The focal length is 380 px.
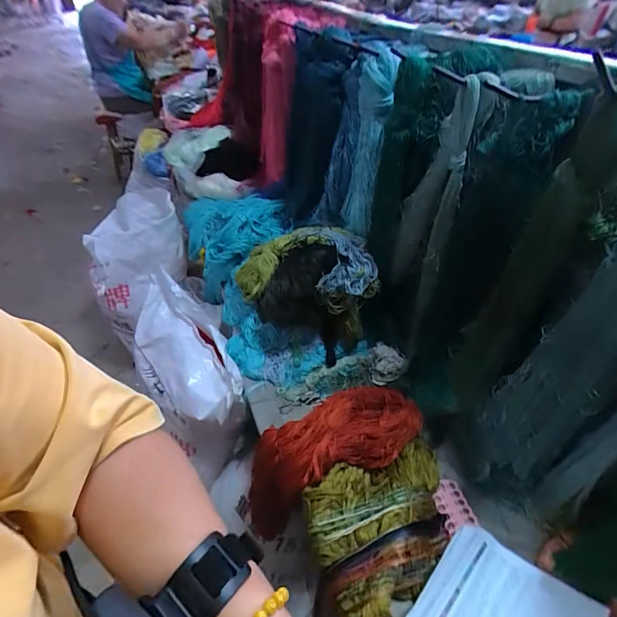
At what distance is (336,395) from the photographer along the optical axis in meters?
0.781

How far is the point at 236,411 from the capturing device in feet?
2.798

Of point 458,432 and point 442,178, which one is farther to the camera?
point 458,432

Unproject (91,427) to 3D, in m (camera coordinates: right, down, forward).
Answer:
(-0.132, 0.072, 0.234)

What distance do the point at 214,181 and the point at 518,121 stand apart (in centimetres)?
100.3

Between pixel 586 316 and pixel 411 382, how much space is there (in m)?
0.419

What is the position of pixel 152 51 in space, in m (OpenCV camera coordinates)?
(-0.811, -1.340, 2.003)

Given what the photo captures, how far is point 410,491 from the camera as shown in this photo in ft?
2.113

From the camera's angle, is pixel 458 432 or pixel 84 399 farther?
pixel 458 432

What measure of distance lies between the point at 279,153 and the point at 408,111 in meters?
0.518

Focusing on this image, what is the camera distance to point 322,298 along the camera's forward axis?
778 mm

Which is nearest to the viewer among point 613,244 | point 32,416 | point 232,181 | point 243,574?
point 32,416

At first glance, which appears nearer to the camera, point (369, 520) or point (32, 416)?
point (32, 416)

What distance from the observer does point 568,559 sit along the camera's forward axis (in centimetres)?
53.2

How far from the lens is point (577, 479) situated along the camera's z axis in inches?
23.83

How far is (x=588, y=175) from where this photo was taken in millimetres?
418

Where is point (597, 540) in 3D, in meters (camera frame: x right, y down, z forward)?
(0.373, 0.299, 0.496)

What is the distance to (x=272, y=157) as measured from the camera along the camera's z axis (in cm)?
107.4

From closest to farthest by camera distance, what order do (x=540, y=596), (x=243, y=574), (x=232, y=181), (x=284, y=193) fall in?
(x=243, y=574)
(x=540, y=596)
(x=284, y=193)
(x=232, y=181)

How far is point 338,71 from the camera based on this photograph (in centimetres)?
72.1

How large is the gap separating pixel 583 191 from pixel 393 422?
47.0 centimetres

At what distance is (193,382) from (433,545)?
58.5 cm

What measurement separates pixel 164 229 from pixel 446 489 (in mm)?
1080
